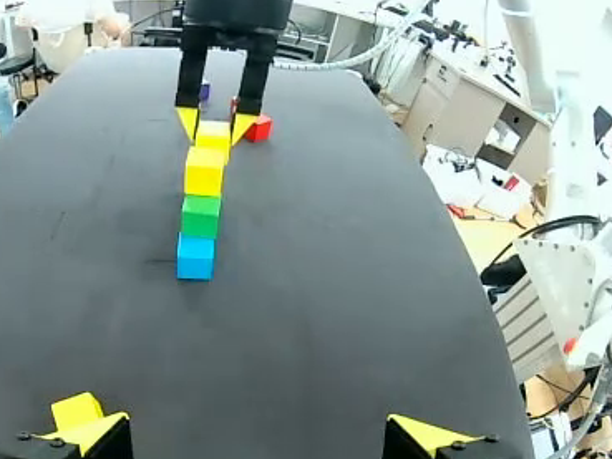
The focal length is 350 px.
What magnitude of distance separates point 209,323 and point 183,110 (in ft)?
0.613

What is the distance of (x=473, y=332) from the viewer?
0.350 meters

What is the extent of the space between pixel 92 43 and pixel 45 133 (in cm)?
163.9

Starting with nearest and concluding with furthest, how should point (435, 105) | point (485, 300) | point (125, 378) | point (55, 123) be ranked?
point (125, 378)
point (485, 300)
point (55, 123)
point (435, 105)

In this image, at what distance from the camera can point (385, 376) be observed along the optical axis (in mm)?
281

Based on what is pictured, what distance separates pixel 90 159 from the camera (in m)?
0.380

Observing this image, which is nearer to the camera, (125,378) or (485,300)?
(125,378)

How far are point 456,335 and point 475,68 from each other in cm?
236.2

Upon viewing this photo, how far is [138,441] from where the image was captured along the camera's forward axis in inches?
7.39

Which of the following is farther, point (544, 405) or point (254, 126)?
point (544, 405)

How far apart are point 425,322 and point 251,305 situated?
0.180 meters

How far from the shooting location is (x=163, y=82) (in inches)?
22.87

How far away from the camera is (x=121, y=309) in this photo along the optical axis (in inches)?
10.09

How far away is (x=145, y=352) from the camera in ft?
0.778

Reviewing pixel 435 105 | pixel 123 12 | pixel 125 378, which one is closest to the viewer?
pixel 125 378

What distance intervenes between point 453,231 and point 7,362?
0.541m

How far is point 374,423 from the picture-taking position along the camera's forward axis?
24.7 cm

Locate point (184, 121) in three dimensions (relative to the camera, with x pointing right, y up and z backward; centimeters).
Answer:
(-10.3, 9.9, -28.9)

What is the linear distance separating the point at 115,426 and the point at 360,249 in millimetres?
329

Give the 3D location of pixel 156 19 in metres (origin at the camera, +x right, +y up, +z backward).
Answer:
(-1.083, 1.754, -2.250)

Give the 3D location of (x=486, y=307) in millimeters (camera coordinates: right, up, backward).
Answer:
(227, -85, -385)

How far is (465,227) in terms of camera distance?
6.306 ft

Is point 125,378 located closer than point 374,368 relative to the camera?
Yes
